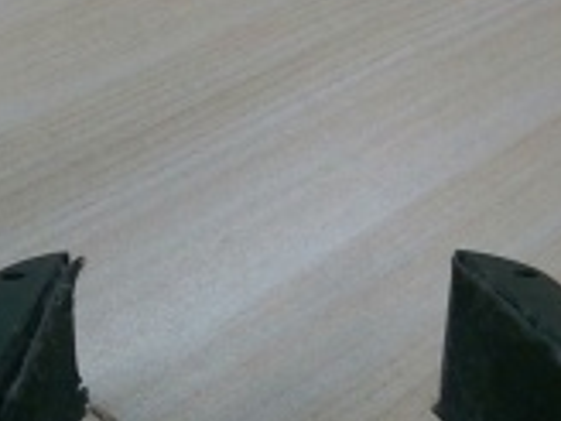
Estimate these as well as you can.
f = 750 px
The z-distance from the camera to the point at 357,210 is 147 millimeters.
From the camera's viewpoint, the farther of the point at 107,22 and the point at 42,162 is the point at 107,22.
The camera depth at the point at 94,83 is 151 millimeters.
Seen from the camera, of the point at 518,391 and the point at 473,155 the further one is the point at 473,155.
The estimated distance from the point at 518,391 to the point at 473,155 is 85 millimeters.
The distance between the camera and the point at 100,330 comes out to 123 millimeters.
